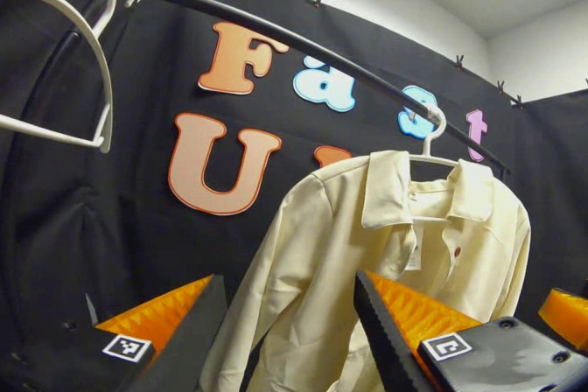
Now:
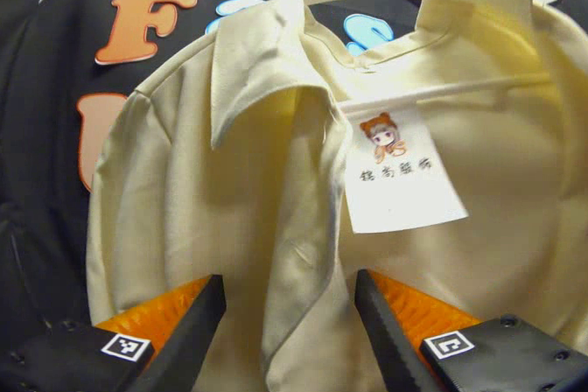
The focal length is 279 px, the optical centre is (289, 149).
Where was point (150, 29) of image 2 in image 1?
[248, 66]
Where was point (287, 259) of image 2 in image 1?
[384, 268]
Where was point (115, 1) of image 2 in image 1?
[217, 26]
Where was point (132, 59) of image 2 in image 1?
[231, 92]
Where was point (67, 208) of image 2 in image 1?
[142, 200]
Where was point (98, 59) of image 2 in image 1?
[201, 83]
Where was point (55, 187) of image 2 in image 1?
[138, 181]
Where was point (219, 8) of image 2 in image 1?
[307, 59]
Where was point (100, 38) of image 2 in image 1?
[201, 60]
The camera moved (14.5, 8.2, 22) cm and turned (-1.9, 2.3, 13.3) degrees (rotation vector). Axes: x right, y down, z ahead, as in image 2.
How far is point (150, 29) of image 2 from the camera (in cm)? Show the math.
Same point in image 1: (248, 66)
Lens distortion: too large to triangulate
Depth ~ 65.2 cm
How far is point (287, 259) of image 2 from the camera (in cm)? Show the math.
Same point in image 1: (384, 268)
Lens distortion: too large to triangulate
Depth ~ 10.3 cm
